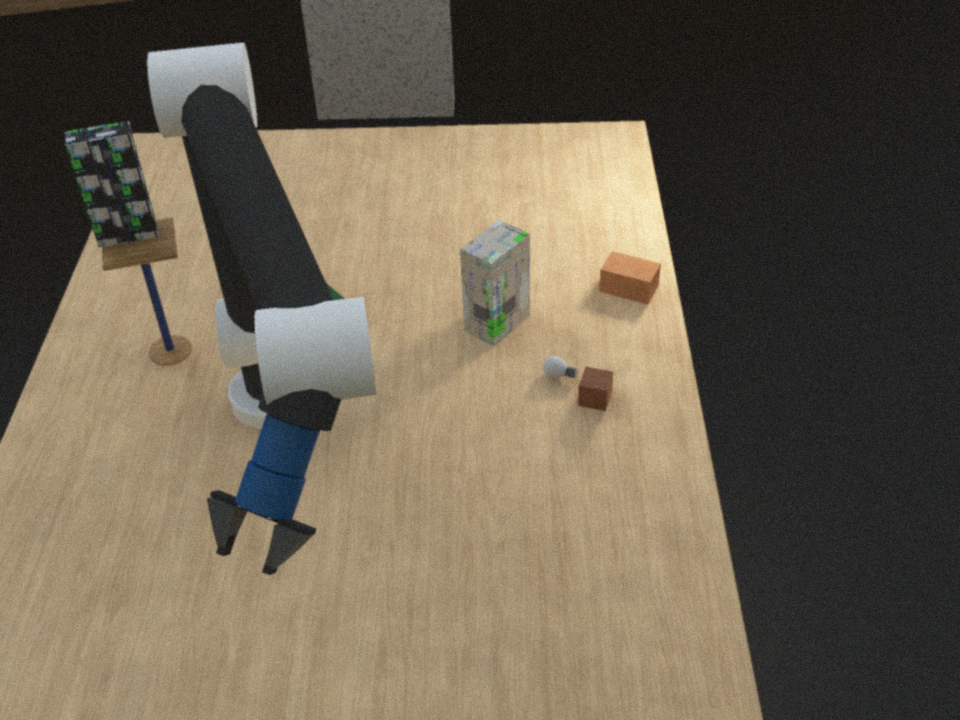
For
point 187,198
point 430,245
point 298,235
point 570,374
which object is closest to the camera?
point 298,235

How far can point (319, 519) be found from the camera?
1.555m

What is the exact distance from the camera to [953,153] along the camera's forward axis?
336.6 centimetres

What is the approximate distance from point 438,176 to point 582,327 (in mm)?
511

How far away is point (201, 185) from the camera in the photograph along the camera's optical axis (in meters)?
1.395

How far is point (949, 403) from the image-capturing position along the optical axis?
2.608 metres

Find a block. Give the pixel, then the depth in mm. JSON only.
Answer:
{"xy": [595, 388], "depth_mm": 1666}

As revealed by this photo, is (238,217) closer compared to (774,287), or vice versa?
(238,217)

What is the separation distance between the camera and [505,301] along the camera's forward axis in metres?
1.770

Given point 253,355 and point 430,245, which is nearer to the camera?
point 253,355

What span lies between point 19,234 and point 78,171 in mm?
1802

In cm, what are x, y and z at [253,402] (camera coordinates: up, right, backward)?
(-6.3, -33.6, -167.7)

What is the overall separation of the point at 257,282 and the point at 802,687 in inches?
55.82

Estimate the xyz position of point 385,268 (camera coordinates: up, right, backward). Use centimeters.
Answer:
(15.9, -16.4, -196.1)

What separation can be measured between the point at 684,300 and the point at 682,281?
0.255 feet

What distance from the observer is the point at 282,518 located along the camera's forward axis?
1120mm

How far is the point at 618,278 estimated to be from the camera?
1.859m

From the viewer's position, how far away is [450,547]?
4.964 feet
